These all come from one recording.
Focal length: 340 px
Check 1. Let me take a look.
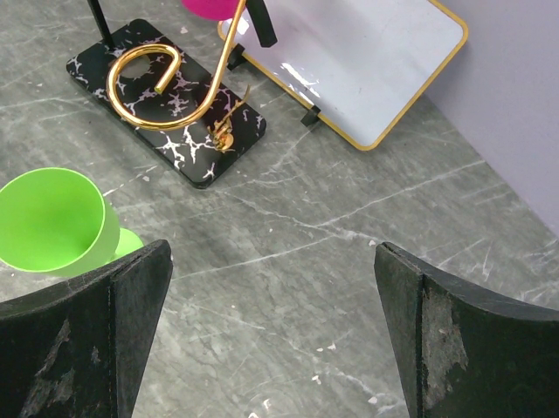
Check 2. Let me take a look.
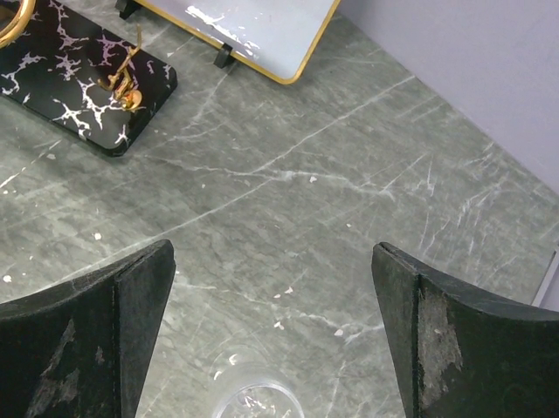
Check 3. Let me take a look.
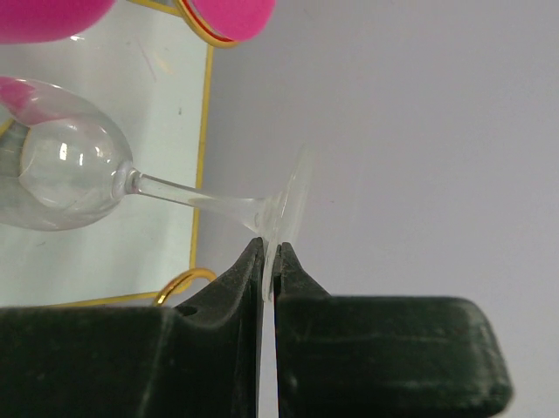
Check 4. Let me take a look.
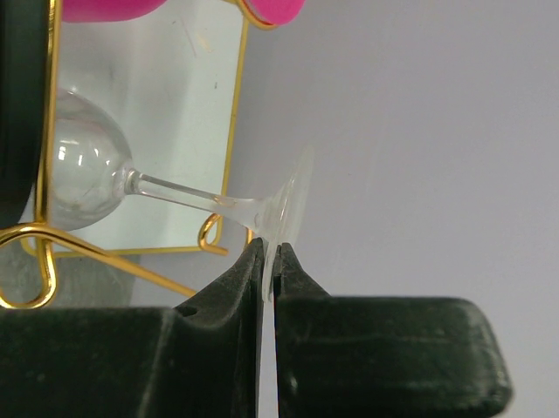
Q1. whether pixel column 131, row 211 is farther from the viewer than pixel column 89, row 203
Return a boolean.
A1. true

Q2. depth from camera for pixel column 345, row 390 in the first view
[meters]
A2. 0.405

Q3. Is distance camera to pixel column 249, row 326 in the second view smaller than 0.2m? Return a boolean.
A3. false

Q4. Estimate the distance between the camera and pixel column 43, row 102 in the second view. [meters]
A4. 0.393

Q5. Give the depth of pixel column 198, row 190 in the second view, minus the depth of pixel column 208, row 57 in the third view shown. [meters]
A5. 0.067

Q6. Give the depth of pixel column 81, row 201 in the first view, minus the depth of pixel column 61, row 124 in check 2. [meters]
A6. -0.081

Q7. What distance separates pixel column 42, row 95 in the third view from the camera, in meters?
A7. 0.145

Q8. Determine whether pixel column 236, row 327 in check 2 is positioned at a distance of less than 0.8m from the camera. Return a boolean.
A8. true

